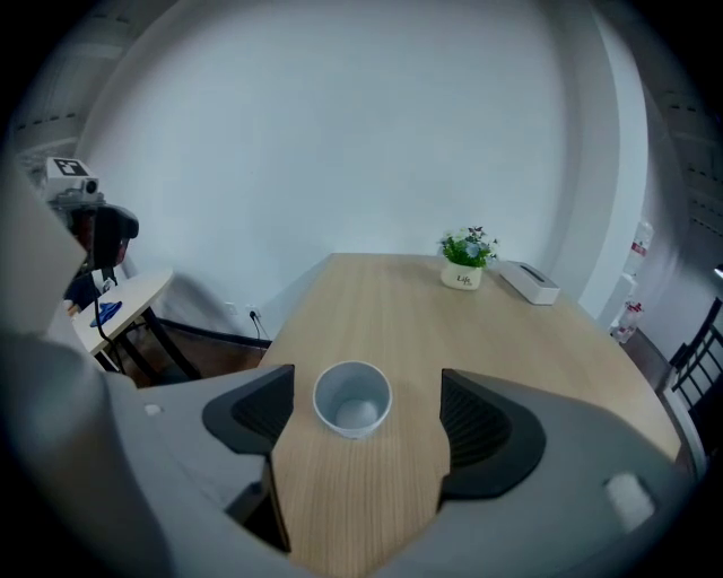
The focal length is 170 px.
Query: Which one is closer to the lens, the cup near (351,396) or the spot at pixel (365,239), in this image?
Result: The cup near (351,396)
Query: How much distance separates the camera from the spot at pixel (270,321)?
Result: Roughly 40.2 inches
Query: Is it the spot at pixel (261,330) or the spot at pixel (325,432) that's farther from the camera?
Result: The spot at pixel (261,330)
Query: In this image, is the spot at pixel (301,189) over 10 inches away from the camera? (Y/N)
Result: Y
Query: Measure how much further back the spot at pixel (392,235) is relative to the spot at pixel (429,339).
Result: Roughly 14.4 inches
